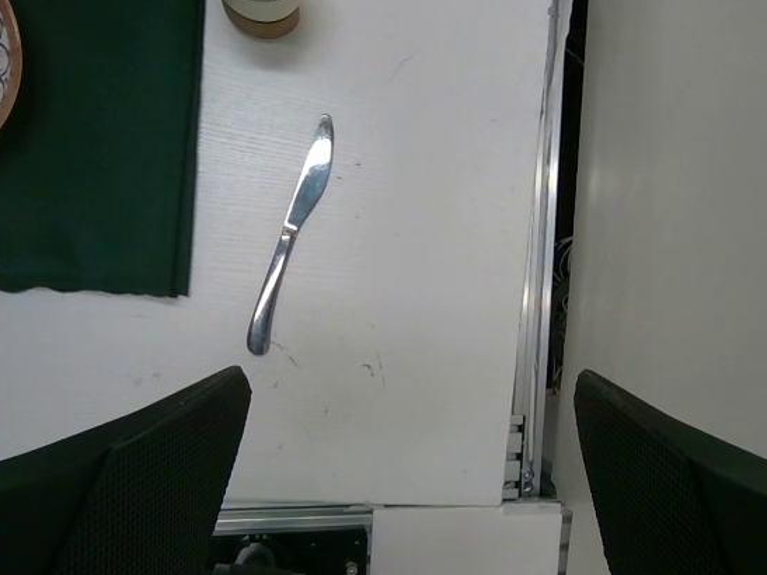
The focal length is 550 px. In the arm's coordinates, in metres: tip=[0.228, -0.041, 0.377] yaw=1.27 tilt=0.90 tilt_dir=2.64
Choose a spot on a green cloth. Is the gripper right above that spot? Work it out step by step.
Green cloth: at (91, 159)
Spot straight below the gripper: (329, 332)
Offset right in the picture ~ -0.196 m
Offset up in the picture ~ 0.142 m
Picture right, in the arm's axes = (cos(yaw), sin(yaw)) = (cos(1.27), sin(1.27)) = (0.296, 0.955)
Picture up, in the arm's axes = (-sin(yaw), cos(yaw)) = (-0.955, 0.296)
Move = offset right * picture right + offset up * picture up = -0.196 * (0.296, 0.955) + 0.142 * (-0.955, 0.296) = (-0.194, -0.145) m
New position = tip + move = (0.228, -0.041) + (-0.194, -0.145) = (0.034, -0.186) m
Distance to move = sqrt((-0.194)**2 + (-0.145)**2) = 0.242 m
Lined up (within 0.02 m)? 0.242 >= 0.02, so no
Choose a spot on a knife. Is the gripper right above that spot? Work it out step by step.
Knife: at (316, 170)
Spot straight below the gripper: (329, 332)
Offset right in the picture ~ -0.013 m
Offset up in the picture ~ 0.147 m
Picture right, in the arm's axes = (cos(yaw), sin(yaw)) = (cos(1.27), sin(1.27)) = (0.296, 0.955)
Picture up, in the arm's axes = (-sin(yaw), cos(yaw)) = (-0.955, 0.296)
Move = offset right * picture right + offset up * picture up = -0.013 * (0.296, 0.955) + 0.147 * (-0.955, 0.296) = (-0.144, 0.031) m
New position = tip + move = (0.228, -0.041) + (-0.144, 0.031) = (0.084, -0.010) m
Distance to move = sqrt((-0.144)**2 + 0.031**2) = 0.147 m
Lined up (within 0.02 m)? 0.147 >= 0.02, so no
